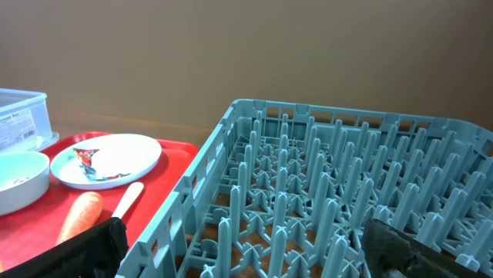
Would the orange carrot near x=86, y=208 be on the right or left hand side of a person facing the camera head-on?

Right

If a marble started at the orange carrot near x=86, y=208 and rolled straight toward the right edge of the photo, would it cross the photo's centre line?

Yes

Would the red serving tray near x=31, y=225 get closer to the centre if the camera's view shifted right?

No

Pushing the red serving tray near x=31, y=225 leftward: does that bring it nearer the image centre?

No

